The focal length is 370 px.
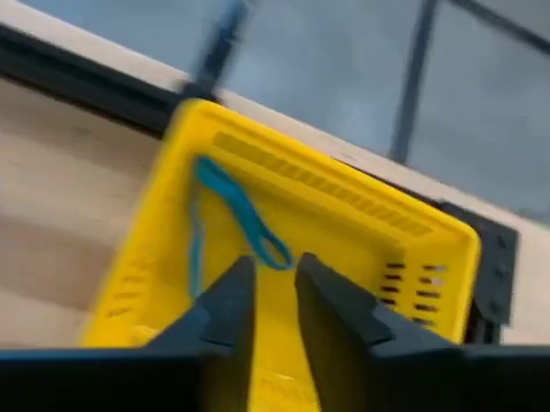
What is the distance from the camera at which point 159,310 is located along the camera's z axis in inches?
7.22

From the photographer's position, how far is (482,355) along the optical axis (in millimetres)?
38

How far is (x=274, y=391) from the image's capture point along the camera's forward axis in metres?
0.20

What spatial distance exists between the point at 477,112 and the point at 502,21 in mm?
498

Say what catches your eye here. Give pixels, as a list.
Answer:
- blue rubber band (245, 213)

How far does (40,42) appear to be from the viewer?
17.1cm

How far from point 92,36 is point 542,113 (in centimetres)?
192.4

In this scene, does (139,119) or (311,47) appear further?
(311,47)

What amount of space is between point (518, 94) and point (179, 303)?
185.7 centimetres

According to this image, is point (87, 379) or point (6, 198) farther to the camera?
point (6, 198)

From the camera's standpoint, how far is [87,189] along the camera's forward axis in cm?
18.4

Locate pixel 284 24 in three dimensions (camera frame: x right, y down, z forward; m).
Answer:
(0.031, -0.627, 1.287)

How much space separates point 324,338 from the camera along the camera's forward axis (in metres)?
0.08

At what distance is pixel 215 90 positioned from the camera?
0.593 feet

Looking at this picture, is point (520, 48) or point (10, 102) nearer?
point (10, 102)

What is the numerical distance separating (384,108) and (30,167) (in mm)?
1337

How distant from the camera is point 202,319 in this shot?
6.5 cm

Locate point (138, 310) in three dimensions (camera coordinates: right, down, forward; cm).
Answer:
(-6.6, 5.0, 17.4)
